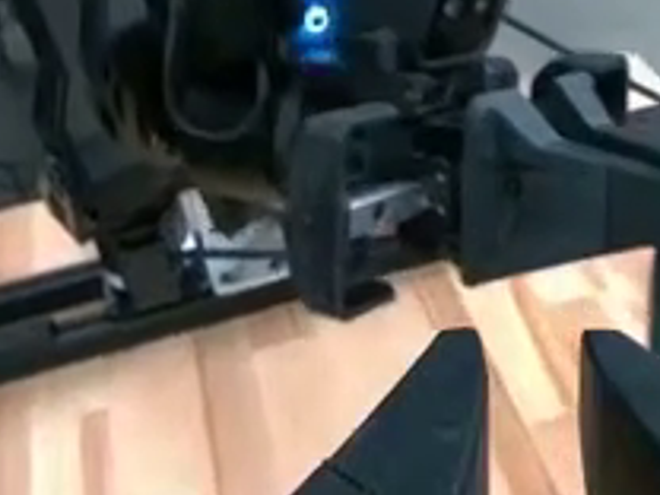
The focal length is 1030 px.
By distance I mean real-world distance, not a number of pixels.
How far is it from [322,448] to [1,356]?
0.210 m

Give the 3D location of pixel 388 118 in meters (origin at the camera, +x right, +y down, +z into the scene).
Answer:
(0.017, -0.036, 0.288)

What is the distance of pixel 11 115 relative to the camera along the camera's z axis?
2.432 meters

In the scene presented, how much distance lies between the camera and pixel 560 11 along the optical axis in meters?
2.692

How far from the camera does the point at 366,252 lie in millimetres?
291

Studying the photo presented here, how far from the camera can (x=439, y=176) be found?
30.9 centimetres

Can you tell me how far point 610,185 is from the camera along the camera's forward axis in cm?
29.8

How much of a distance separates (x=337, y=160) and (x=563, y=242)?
8.1 centimetres

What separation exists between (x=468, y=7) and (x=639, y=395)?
0.889 feet

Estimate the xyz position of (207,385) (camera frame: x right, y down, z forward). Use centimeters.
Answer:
(-6.9, 8.0, 62.1)

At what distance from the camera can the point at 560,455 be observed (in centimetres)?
53.4

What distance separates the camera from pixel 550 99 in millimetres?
351

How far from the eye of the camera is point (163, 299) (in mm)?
650

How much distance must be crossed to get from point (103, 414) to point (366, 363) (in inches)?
6.05

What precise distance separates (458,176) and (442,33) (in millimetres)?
58

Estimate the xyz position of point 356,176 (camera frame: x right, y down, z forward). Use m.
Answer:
(0.008, -0.020, 0.284)

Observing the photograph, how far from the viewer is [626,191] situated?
0.297 metres

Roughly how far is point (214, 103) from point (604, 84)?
144 mm
